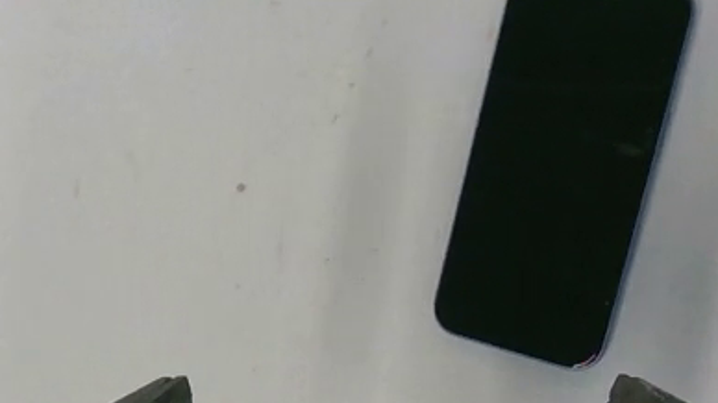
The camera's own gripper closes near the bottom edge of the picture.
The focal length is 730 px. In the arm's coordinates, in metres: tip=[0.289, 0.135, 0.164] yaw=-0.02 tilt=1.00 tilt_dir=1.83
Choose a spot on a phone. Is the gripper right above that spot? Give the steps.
Phone: pixel (591, 45)
Spot straight below the gripper: (553, 371)
Error right in the picture ≈ 0.020 m
Error up in the picture ≈ 0.122 m
Picture right, in the arm's axes = (cos(yaw), sin(yaw)) = (cos(-0.02), sin(-0.02)) = (1.000, -0.020)
Picture up, in the arm's axes = (-sin(yaw), cos(yaw)) = (0.020, 1.000)
Move = error right × picture right + error up × picture up = 0.020 × (1.000, -0.020) + 0.122 × (0.020, 1.000) = (0.022, 0.122) m
Target = tip + move = (0.289, 0.135) + (0.022, 0.122) = (0.311, 0.257) m
Length of the move = √(0.022² + 0.122²) = 0.124 m
Lined up (within 0.02 m)? 0.124 ≥ 0.02, so no
